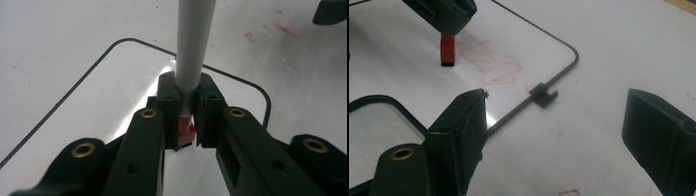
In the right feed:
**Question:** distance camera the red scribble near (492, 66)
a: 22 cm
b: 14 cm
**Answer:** a

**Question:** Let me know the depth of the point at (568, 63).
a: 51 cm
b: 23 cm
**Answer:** b

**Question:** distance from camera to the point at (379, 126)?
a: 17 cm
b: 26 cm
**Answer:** a

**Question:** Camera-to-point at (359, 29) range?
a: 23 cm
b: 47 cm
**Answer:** a

